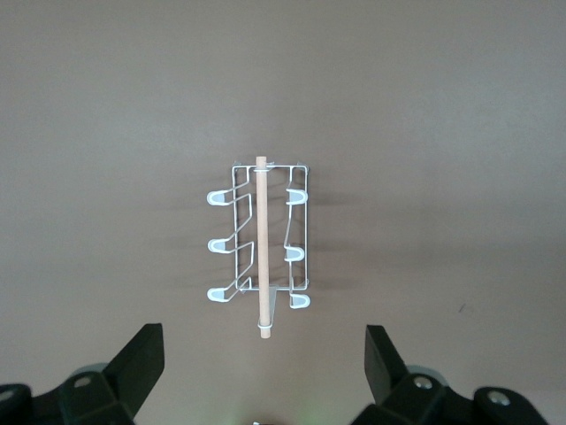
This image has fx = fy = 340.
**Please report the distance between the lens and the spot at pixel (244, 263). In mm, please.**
646 mm

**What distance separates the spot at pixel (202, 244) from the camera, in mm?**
642 mm

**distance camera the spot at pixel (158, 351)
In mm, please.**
148 mm

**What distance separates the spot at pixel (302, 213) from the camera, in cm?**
62.6 cm

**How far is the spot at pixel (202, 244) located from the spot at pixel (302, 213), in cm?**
19.4 cm

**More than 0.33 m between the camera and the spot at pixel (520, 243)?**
yes

